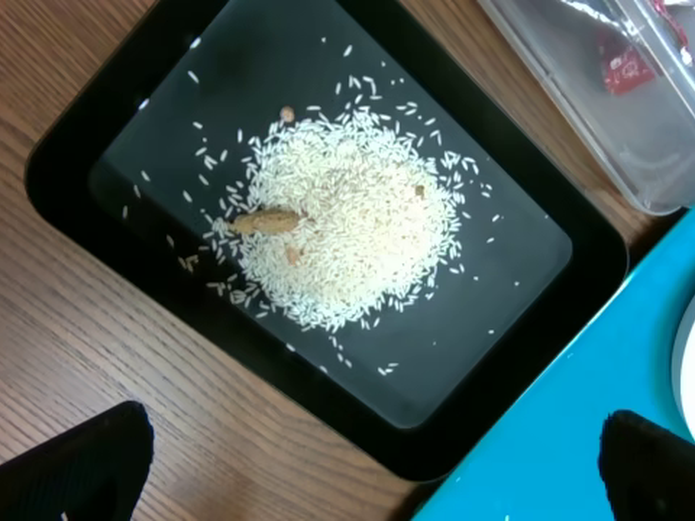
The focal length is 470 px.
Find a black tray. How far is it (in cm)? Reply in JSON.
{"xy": [471, 342], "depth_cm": 30.0}
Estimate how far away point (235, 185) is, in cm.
25.9
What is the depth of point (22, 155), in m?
0.244
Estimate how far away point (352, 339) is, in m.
0.288
